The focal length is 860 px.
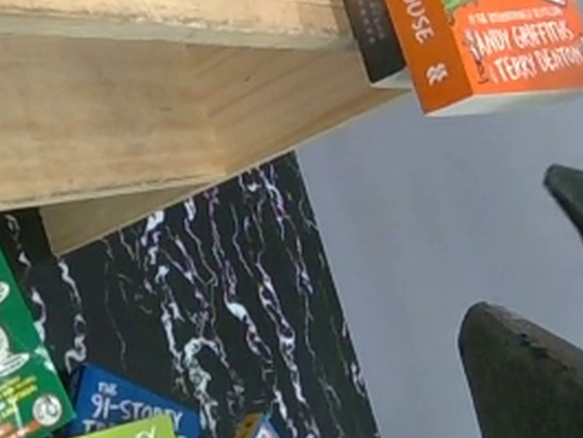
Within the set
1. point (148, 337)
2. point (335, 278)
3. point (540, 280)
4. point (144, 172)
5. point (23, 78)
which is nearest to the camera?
point (23, 78)

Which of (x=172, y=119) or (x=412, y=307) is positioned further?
(x=412, y=307)

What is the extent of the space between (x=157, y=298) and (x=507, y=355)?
69.8 cm

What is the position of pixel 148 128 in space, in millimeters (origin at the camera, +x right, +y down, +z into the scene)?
(-94, -59, 555)

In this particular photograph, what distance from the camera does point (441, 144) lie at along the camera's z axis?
968 millimetres

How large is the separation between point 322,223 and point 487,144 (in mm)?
227

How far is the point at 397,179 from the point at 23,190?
0.60 m

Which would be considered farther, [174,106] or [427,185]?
[427,185]

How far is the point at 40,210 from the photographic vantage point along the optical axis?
2.400ft

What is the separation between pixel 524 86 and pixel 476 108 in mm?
22

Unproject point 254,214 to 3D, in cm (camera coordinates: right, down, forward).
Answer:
(-4.3, -0.5, 95.5)

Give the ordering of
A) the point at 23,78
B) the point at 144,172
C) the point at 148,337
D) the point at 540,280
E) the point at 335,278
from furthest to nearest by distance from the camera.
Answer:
the point at 335,278
the point at 540,280
the point at 148,337
the point at 144,172
the point at 23,78

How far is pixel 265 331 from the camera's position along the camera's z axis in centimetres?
91.0

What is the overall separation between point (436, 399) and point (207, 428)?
0.30 meters

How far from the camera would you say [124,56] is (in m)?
0.56

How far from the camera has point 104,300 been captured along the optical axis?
75.8 cm

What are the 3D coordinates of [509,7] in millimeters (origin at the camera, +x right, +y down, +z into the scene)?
(91, -89, 366)

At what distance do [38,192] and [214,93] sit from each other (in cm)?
16.9

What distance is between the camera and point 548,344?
0.12 m

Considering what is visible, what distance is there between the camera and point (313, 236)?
1026 millimetres

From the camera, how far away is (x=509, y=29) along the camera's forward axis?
35.9 cm

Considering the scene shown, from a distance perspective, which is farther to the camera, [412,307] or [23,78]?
[412,307]

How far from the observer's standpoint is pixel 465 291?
37.91 inches
